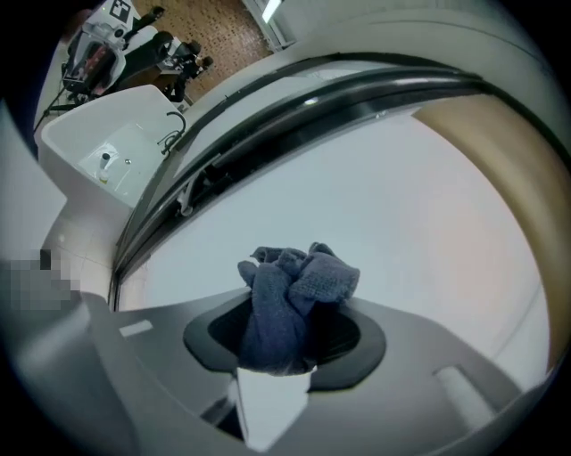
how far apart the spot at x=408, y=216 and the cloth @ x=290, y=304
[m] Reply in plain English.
Going straight from the spot at x=408, y=216 to the cloth @ x=290, y=304 covers 0.159 meters.
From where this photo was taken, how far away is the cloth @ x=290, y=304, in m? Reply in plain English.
The camera is separated from the cloth @ x=290, y=304 by 0.080 meters.
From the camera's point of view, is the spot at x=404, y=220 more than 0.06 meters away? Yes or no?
Yes
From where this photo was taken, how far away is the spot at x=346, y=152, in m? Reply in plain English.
Seen from the camera, the spot at x=346, y=152 lies at a depth of 0.201 meters.
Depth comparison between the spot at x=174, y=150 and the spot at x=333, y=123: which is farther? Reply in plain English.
Of the spot at x=174, y=150 and the spot at x=333, y=123, the more distant from the viewpoint is the spot at x=174, y=150.
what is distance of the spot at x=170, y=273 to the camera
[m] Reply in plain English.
From the look of it, the spot at x=170, y=273 is 0.250 meters from the camera.
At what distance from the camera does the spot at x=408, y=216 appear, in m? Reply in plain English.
The distance from the camera to the spot at x=408, y=216 is 0.125 meters.
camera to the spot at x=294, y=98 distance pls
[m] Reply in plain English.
The camera's distance to the spot at x=294, y=98 comes out to 0.250 meters.
